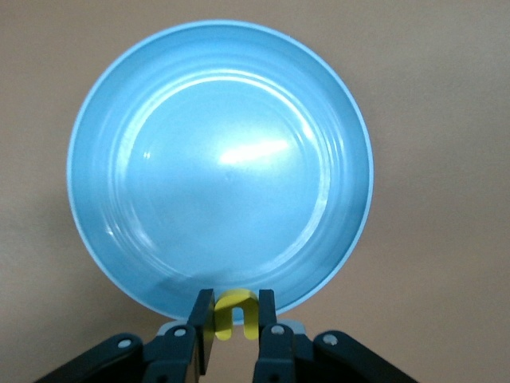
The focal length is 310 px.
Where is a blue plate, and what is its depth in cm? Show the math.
Pixel: (220, 167)
Endpoints: (68, 176), (371, 159)
Apparent size = √((371 - 68)² + (176 - 159)²) = 303 px
True size ≈ 19.5 cm
Distance from the camera = focal length × true size / apparent size = 310 × 19.5 / 303 = 20.0 cm
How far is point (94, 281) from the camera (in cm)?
21.6
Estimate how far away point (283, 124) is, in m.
0.221
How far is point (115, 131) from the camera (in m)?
0.202
